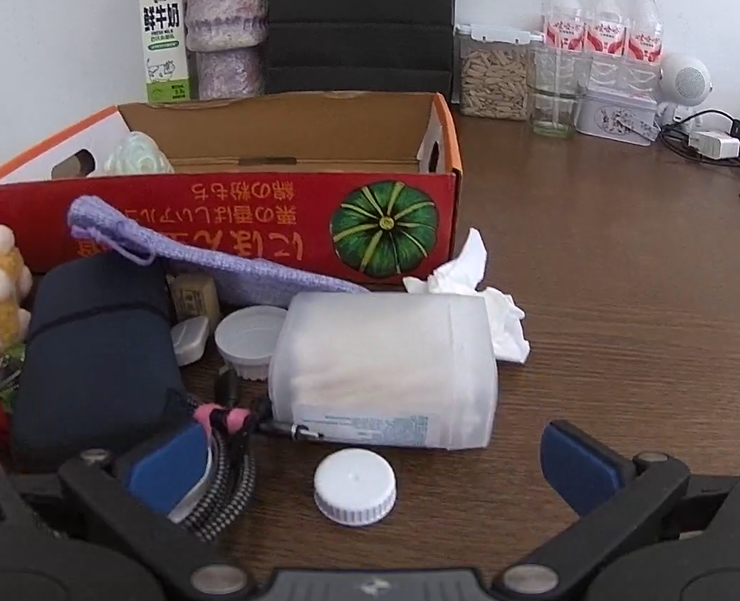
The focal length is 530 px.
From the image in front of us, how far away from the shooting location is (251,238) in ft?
0.98

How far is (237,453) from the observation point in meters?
0.18

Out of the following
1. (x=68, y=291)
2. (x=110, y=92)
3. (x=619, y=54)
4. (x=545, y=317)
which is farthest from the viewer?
(x=110, y=92)

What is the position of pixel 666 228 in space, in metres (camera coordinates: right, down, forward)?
(0.252, -0.061, 0.397)

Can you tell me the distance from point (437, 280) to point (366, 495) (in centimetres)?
12.0

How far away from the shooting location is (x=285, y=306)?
0.26 meters

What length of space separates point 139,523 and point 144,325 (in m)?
0.16

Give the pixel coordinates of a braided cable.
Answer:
(227, 488)

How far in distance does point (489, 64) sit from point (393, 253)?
0.47m

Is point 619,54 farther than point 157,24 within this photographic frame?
No

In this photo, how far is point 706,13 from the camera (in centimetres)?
60.9

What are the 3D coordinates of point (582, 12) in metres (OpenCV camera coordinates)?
(0.303, -0.413, 0.635)

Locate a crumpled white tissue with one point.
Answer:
(468, 284)

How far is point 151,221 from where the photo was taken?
296 mm

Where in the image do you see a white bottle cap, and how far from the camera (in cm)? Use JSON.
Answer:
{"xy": [355, 485], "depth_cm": 18.2}

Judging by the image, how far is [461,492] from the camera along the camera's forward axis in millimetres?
190

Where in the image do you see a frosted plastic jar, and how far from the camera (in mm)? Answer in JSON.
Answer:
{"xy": [387, 371], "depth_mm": 192}

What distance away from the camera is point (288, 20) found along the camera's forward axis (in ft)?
2.15

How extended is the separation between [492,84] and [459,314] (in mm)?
551

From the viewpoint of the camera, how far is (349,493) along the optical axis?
0.18m

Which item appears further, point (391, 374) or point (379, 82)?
point (379, 82)
